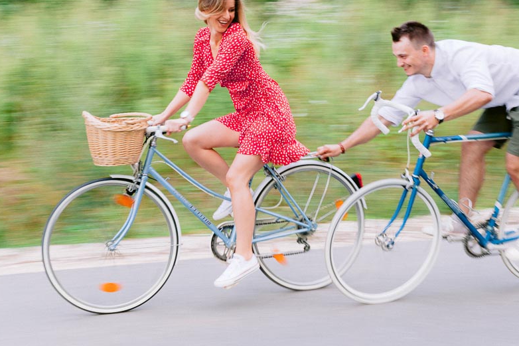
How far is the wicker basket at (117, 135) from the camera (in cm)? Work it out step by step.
Edge pixels: (82, 116), (152, 116)
Real size ≈ 37.8 cm
Apparent size = 152 - 82 = 70 px
Focal length ≈ 730 px
Depth = focal length * real size / apparent size = 730 * 37.8 / 70 = 394.2 cm
